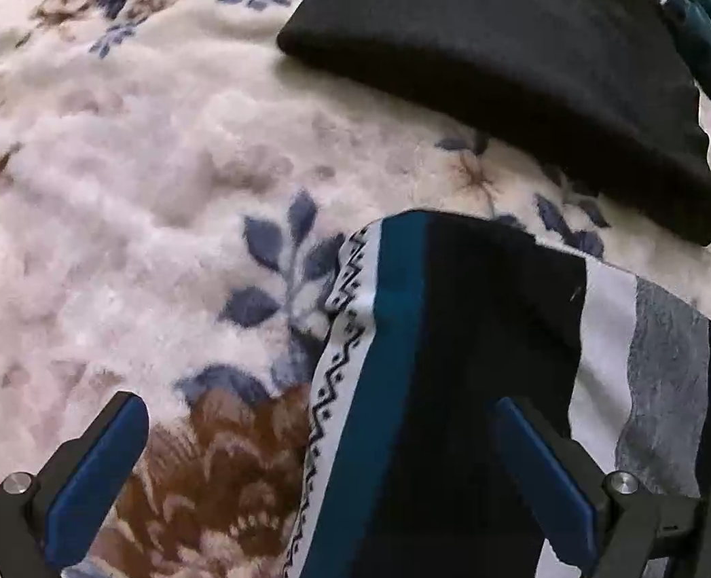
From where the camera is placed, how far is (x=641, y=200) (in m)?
0.22

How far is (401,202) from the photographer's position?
20.5 centimetres

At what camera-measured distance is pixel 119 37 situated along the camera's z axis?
0.20 m

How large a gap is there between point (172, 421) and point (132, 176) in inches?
4.80

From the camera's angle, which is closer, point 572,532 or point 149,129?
point 572,532

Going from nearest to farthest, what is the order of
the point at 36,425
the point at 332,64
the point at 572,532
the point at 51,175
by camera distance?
1. the point at 572,532
2. the point at 36,425
3. the point at 51,175
4. the point at 332,64

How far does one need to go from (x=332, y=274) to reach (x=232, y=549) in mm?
135

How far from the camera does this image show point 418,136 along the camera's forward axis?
0.718 ft

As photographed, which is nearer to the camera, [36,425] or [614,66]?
[36,425]

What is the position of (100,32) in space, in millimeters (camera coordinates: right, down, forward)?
(-162, -166, 195)

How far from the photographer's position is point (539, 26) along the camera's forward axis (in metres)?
0.20

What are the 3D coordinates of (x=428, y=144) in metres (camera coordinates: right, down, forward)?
(0.041, -0.079, 0.218)

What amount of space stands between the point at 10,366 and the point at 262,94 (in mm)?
194

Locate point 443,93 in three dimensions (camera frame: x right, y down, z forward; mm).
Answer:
(51, -108, 211)

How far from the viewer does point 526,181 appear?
22.3 cm

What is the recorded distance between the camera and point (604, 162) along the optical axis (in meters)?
0.21

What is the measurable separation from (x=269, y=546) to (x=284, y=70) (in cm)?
24.7

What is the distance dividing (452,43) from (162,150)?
164 mm

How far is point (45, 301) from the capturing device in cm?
15.7

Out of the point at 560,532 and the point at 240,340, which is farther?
the point at 240,340

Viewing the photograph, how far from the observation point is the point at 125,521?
0.14 meters

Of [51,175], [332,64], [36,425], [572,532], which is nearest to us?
[572,532]

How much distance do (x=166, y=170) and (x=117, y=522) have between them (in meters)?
0.17
